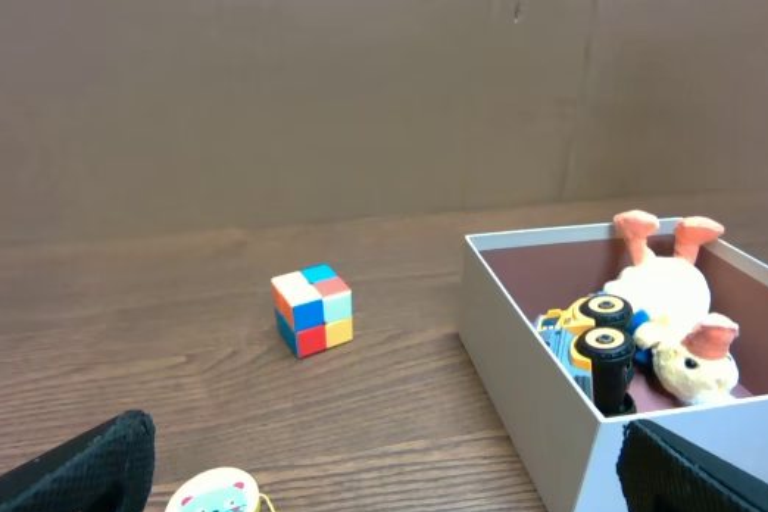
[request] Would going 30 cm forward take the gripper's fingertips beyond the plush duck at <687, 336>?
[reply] yes
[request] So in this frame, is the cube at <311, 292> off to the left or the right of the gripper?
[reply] left
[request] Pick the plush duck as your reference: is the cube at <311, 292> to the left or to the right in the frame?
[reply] left
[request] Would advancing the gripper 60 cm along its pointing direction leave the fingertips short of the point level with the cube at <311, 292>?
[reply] no
